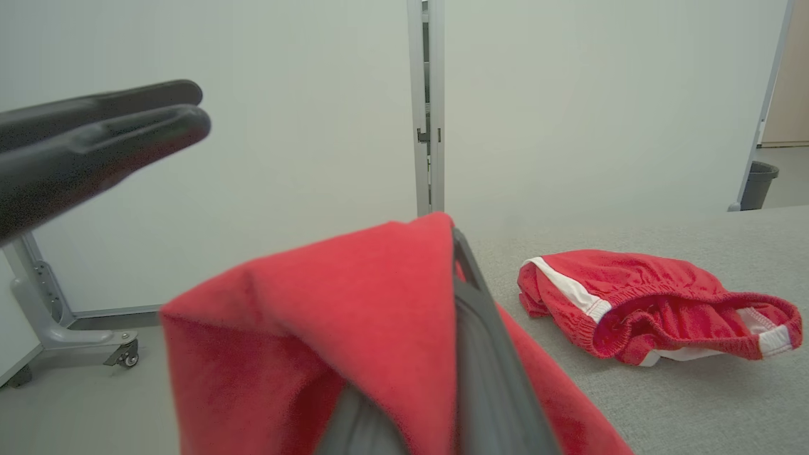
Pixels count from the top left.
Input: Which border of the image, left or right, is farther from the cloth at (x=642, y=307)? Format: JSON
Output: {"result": "left"}
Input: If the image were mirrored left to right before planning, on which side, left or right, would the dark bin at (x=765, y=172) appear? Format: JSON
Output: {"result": "left"}
